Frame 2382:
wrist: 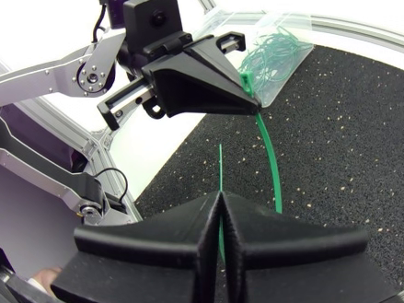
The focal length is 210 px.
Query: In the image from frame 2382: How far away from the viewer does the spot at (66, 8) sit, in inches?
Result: 18.1
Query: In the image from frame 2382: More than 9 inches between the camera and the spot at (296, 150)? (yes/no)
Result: Yes.
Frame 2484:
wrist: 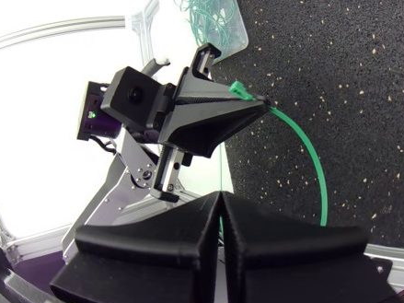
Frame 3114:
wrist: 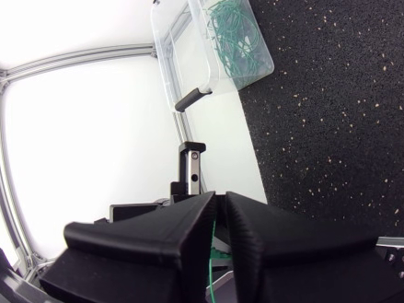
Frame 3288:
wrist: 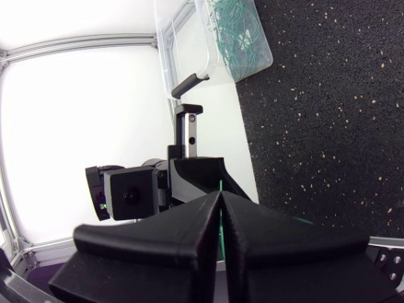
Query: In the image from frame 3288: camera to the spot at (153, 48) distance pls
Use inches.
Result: 31.6
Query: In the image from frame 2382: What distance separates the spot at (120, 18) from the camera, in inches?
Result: 6.9
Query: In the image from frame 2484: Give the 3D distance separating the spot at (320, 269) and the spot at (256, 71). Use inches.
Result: 14.3
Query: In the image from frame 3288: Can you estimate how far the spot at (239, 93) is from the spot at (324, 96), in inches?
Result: 9.0
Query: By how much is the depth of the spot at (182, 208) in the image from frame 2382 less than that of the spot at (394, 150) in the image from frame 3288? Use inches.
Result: 5.6
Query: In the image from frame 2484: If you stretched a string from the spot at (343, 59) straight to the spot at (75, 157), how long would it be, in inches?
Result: 30.9
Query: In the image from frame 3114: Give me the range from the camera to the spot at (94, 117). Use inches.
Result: 27.6
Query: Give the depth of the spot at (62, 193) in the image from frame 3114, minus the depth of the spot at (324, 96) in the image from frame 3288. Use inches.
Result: 12.5
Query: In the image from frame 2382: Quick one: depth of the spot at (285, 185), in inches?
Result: 12.5
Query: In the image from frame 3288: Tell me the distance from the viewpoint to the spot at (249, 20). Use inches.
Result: 14.1
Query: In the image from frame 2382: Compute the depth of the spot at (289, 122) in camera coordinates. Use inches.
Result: 14.4
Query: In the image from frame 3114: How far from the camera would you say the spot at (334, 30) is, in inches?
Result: 9.8
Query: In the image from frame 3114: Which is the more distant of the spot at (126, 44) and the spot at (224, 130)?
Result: spot at (126, 44)
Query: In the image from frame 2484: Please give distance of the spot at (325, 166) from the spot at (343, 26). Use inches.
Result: 8.2
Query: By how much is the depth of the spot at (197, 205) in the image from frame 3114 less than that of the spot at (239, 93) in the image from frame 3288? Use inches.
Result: 16.6
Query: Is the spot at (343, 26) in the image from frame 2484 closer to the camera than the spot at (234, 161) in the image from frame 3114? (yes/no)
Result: Yes.
